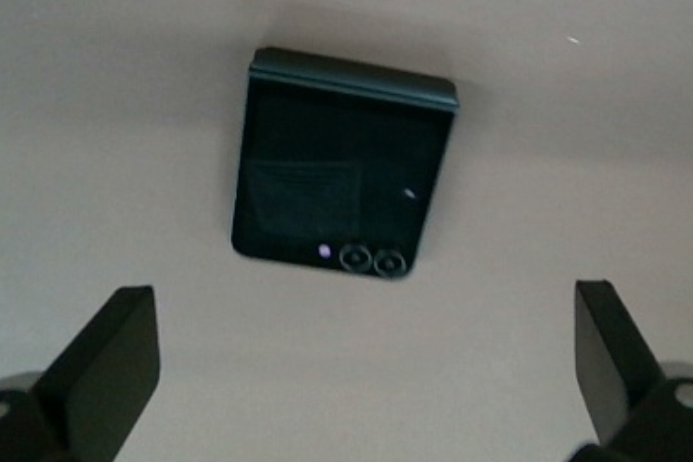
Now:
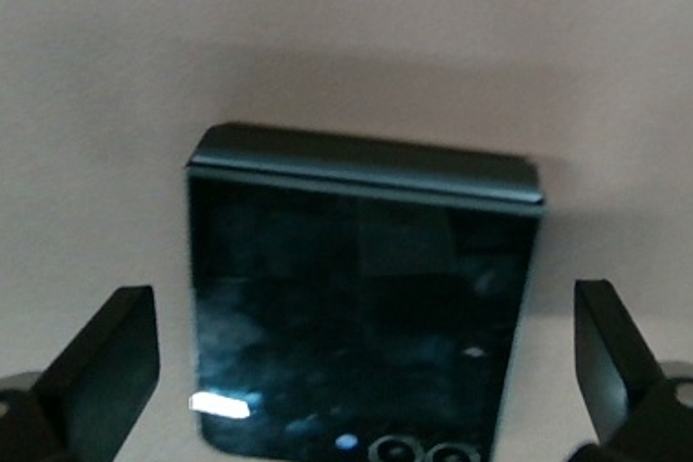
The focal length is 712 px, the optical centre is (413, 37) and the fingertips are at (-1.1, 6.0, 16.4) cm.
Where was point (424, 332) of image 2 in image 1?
[379, 182]
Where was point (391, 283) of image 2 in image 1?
[363, 148]
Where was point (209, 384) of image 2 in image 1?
[241, 209]
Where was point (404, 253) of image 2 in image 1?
[373, 131]
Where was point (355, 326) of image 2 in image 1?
[337, 176]
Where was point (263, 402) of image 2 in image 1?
[274, 224]
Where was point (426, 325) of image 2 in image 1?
[381, 177]
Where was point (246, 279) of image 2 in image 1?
[276, 142]
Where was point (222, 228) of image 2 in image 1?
[265, 109]
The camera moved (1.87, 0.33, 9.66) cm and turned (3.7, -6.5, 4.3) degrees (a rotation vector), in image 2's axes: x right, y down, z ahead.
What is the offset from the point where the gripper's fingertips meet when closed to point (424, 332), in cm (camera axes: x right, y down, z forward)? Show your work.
Same point in image 1: (379, 182)
Lens distortion: small
Without the rotation = (379, 182) rotated by (-3.7, 6.5, -4.3) degrees = (473, 230)
Shift in y = 230 − 332 = -102 px
Pixels from centre = 230 − 37 = 193 px
Depth = (focal length × move down − pixels from centre × move ahead) ÷ shift = (712 × 0.33 − 193 × 9.66) ÷ (-102) = (234.96 − 1864.38) ÷ (-102) = -1629.42 ÷ (-102) = 16.0 cm
Right of the camera = (x − centre x) × depth ÷ focal length = (424 − 413) × 16.0 ÷ 712 = 0.2 cm
Down from the camera = (y − centre y) × depth ÷ focal length = (332 − 37) × 16.0 ÷ 712 = 6.6 cm
Offset = (right, down, depth) − fingertips = (0.2, 6.6, 16.0) − (-1.1, 6.0, 16.4) = (1.3, 0.6, -0.4) cm
Would closing now pinch that exact spot? yes
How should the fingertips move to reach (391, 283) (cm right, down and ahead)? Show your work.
Same point in image 1: (363, 148)
Lens distortion: small
Without the rotation = (363, 148) rotated by (-3.7, 6.5, -4.3) degrees = (454, 196)
Shift in y = 196 − 283 = -87 px
Pixels from centre = 196 − 37 = 159 px
Depth = (focal length × move down − pixels from centre × move ahead) ÷ shift = (712 × 0.33 − 159 × 9.66) ÷ (-87) = (234.96 − 1535.94) ÷ (-87) = -1300.98 ÷ (-87) = 15.0 cm
Right of the camera = (x − centre x) × depth ÷ focal length = (391 − 413) × 15.0 ÷ 712 = -0.5 cm
Down from the camera = (y − centre y) × depth ÷ focal length = (283 − 37) × 15.0 ÷ 712 = 5.2 cm
Offset = (right, down, depth) − fingertips = (-0.5, 5.2, 15.0) − (-1.1, 6.0, 16.4) = (0.6, -0.8, -1.4) cm
Would closing now pinch that exact spot? yes
